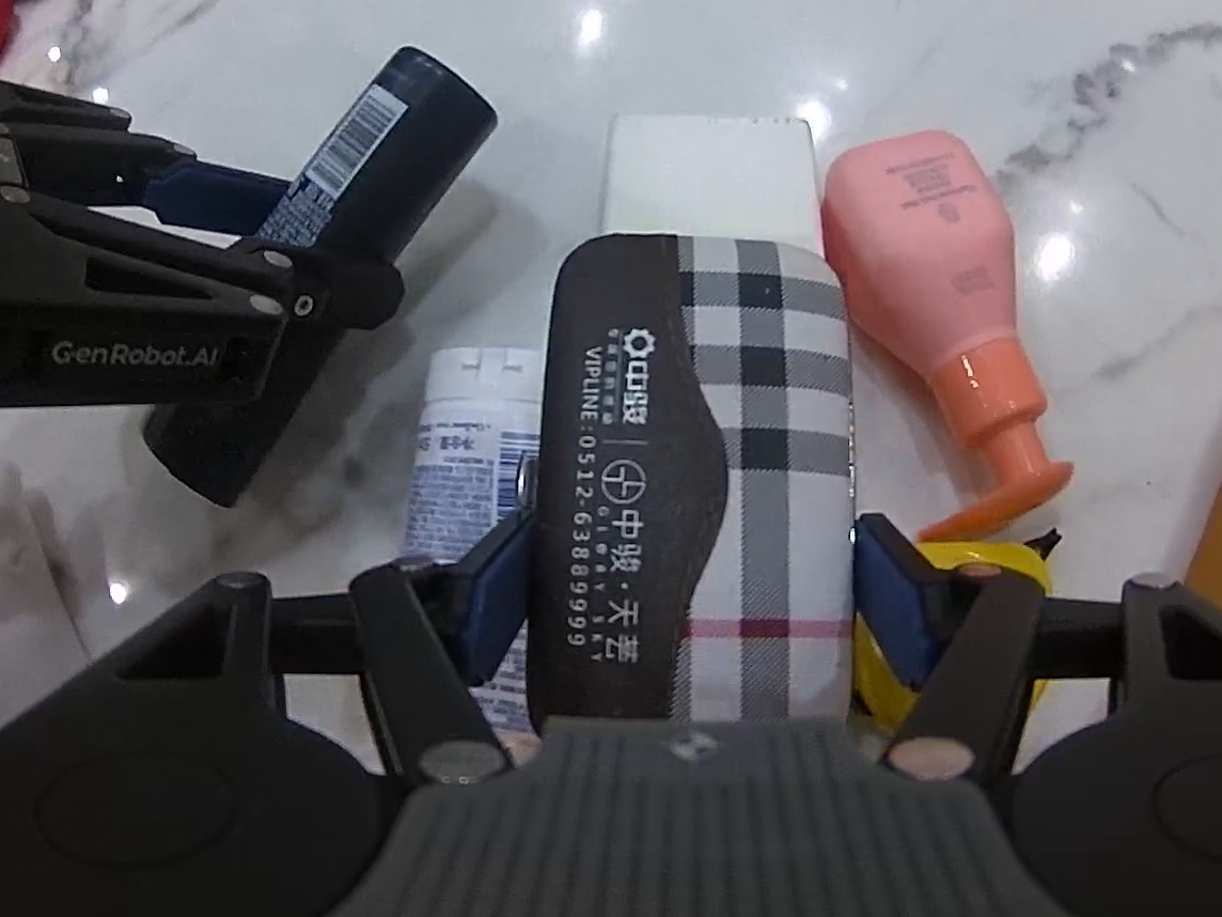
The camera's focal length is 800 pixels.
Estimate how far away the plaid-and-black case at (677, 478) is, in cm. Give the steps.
Physical span ≈ 5.2 cm
Opposite edges: (539, 478), (850, 478)
Apparent span = 850 - 539 = 311 px
Depth = focal length * physical span / apparent span = 800 * 5.2 / 311 = 13.4 cm
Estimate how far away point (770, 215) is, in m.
0.209
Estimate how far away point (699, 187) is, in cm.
21.3
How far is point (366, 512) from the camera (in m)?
0.207
